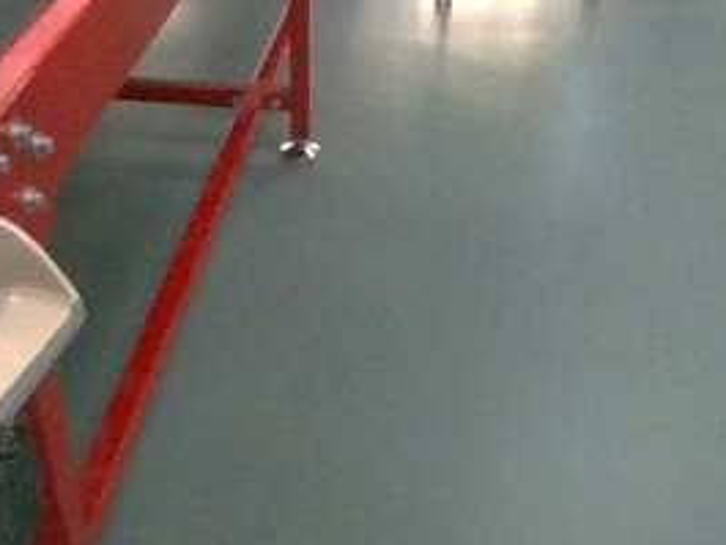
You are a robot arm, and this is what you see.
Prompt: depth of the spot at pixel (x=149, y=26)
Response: 99.2cm.

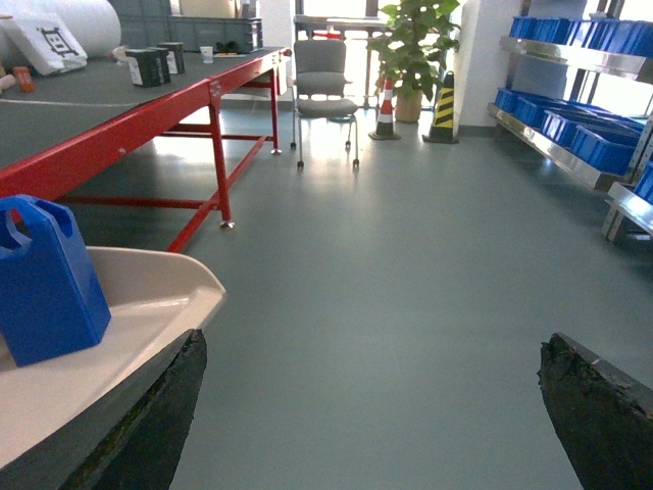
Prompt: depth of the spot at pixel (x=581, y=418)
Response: 8.3cm.

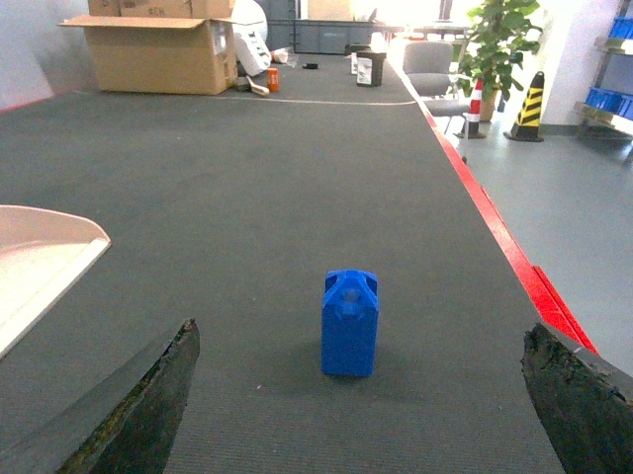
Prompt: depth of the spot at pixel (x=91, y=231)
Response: 53.1cm.

